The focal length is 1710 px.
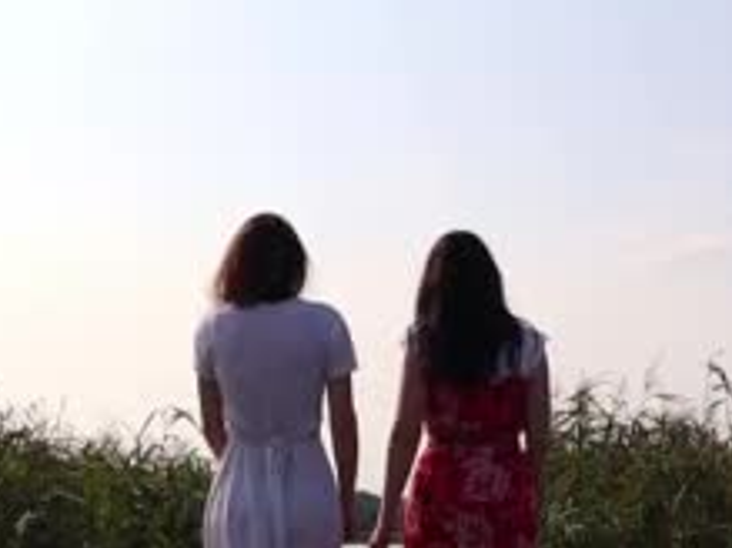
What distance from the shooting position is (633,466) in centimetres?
945

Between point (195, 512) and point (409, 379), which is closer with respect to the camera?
point (409, 379)

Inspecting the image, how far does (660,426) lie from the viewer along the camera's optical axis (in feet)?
33.1

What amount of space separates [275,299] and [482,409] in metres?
0.67

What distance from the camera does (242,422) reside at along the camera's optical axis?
14.8 feet

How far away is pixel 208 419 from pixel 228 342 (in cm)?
29

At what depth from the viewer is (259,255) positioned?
448cm

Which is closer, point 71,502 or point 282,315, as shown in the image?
point 282,315

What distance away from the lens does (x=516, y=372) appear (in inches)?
183

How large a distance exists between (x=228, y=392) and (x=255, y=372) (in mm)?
112

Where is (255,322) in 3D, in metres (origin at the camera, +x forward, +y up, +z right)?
(4.46, -0.13, -0.29)

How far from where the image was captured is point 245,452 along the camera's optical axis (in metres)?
4.54

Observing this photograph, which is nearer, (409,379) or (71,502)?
(409,379)

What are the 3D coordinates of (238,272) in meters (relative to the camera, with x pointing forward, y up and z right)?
(4.50, 0.00, -0.33)

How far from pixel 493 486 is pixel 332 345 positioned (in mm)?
633

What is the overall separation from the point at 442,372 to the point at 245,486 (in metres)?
0.61

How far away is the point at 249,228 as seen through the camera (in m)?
4.50

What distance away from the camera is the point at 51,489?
8340mm

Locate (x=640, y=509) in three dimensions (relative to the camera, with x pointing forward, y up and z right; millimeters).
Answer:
(8965, -1247, 1451)

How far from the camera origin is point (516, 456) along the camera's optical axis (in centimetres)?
472

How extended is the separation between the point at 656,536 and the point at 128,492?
9.19 feet
